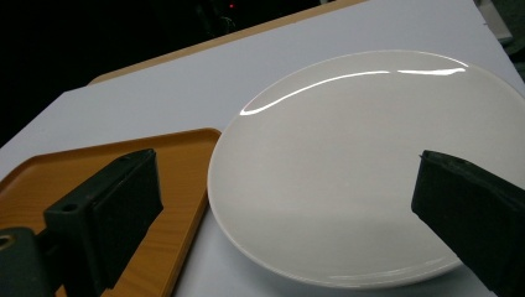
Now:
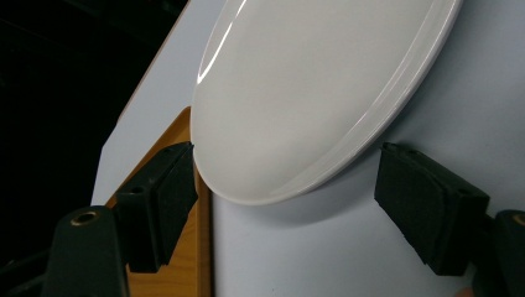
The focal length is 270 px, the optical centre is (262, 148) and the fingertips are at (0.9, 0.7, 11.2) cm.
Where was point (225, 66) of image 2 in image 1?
[275, 116]
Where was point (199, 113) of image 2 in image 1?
[230, 138]
